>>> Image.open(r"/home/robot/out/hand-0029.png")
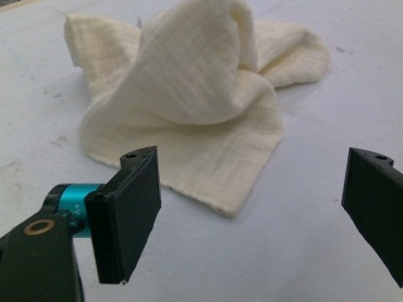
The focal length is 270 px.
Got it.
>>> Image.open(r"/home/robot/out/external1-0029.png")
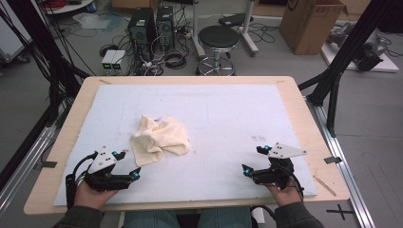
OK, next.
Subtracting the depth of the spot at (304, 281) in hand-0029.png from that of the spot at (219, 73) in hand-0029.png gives 24 mm.
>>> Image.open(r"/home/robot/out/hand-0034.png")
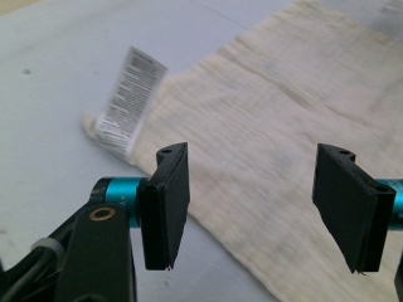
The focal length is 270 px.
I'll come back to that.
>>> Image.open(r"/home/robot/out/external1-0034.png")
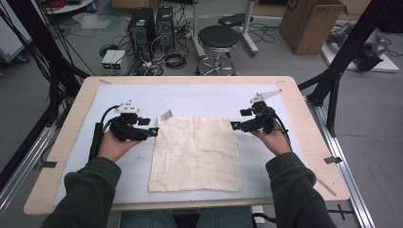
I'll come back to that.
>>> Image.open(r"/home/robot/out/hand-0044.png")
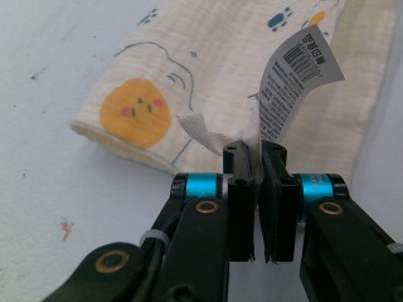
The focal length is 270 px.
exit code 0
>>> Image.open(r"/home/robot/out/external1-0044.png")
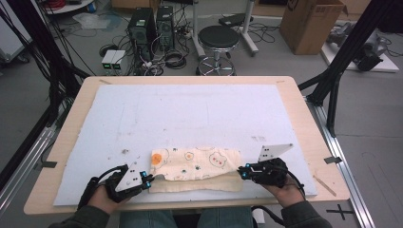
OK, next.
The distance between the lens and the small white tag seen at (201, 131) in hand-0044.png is 121 mm.
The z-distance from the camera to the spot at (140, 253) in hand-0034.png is 165 mm.
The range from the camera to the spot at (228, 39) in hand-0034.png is 291 mm.
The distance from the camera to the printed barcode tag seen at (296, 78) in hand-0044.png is 107 mm.
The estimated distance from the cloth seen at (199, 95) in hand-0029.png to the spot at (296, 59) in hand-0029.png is 112 mm.
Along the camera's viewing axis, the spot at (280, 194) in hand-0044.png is 72 mm out.
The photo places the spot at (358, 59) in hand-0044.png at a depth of 140 mm.
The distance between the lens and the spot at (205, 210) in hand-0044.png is 70 mm.
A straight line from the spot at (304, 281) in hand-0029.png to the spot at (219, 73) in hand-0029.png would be 114 mm long.
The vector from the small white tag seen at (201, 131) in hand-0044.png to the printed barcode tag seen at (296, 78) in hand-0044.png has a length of 45 mm.
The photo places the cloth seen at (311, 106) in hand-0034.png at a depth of 236 mm.
